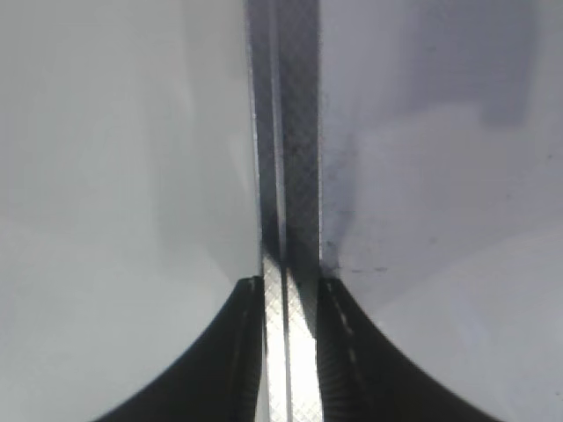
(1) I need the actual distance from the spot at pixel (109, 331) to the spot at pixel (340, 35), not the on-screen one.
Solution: 10.6 centimeters
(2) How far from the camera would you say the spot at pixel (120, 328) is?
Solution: 13.1 centimeters
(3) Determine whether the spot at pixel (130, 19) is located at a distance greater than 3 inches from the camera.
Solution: yes
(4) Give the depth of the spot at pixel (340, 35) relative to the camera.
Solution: 10.0 centimeters
